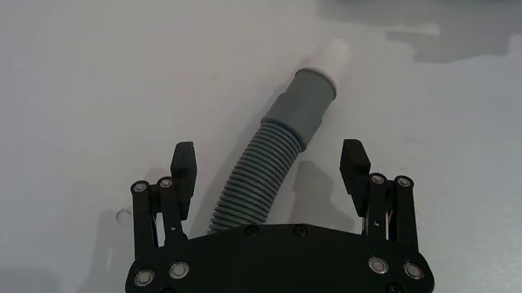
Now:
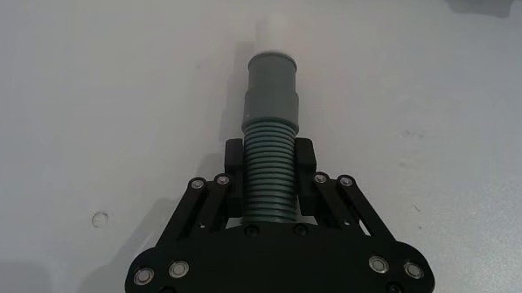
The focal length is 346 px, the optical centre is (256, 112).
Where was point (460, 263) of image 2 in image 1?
[447, 265]
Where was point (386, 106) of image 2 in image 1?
[382, 121]
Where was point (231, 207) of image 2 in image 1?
moved
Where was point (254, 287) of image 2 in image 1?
on the gripper
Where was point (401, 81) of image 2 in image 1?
[397, 98]
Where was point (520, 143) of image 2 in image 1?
[508, 154]
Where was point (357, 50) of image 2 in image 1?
[356, 69]
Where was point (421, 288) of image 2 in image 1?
on the gripper
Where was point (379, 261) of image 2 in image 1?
on the gripper
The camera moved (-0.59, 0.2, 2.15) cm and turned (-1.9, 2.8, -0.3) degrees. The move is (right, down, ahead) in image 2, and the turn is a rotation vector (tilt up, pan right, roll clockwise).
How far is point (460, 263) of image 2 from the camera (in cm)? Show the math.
Same point in image 1: (447, 265)
Lens distortion: small
Without the rotation = (447, 265) rotated by (1.9, -2.8, 0.3) degrees = (422, 249)
Parallax in x = 422 − 460 = -38 px
Pixels from centre = 422 − 256 = 166 px
Depth = (focal length × move right − pixels from centre × move ahead) / parallax = (346 × (-0.59) − 166 × 2.15) / (-38) = (-204.14 − 356.9) / (-38) = -561.04 / (-38) = 14.8 cm
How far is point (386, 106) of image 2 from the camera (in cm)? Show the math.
Same point in image 1: (382, 121)
Lens distortion: small
Without the rotation = (382, 121) rotated by (1.9, -2.8, 0.3) degrees = (363, 110)
Parallax in x = 363 − 386 = -23 px
Pixels from centre = 363 − 256 = 107 px
Depth = (focal length × move right − pixels from centre × move ahead) / parallax = (346 × (-0.59) − 107 × 2.15) / (-23) = (-204.14 − 230.05) / (-23) = -434.19 / (-23) = 18.9 cm
